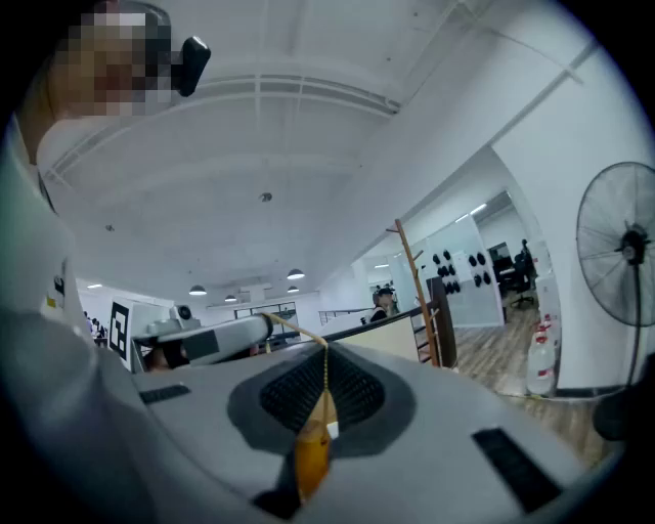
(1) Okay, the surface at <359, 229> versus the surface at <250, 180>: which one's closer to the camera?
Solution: surface at <250, 180>
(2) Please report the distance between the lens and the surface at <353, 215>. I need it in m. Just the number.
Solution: 3.21
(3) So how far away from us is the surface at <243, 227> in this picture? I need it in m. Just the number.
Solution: 3.56
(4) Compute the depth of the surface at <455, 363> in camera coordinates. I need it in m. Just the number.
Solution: 1.43
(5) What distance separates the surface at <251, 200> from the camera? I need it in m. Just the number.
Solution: 2.86
